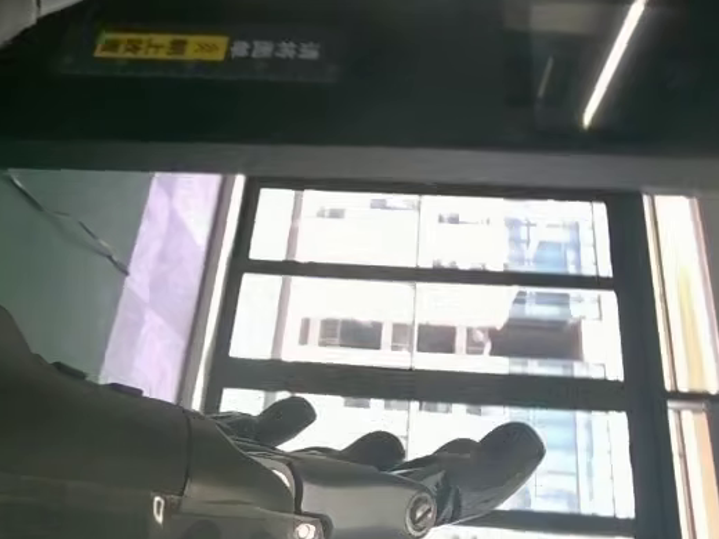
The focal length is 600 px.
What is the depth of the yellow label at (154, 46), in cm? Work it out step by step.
Physical size ≈ 8.7 cm
Opposite edges: (96, 45), (227, 48)
Size in the image = √((227 - 96)² + (48 - 45)²) = 131 px
Depth = focal length · physical size / size in the image = 600 · 8.7 / 131 = 39.8 cm
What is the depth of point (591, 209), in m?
2.76
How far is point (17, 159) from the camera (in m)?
0.38
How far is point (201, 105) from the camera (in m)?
0.36
